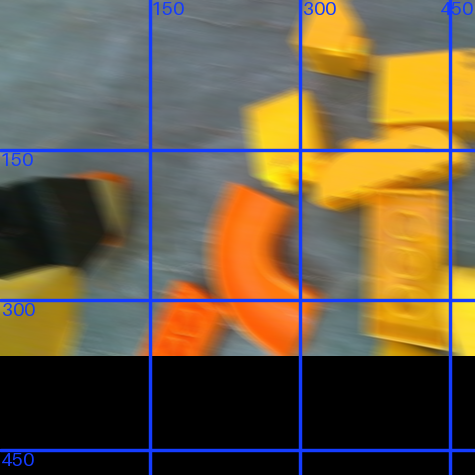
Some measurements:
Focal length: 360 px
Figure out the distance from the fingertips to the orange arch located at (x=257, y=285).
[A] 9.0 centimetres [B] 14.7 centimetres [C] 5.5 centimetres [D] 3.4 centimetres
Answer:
A
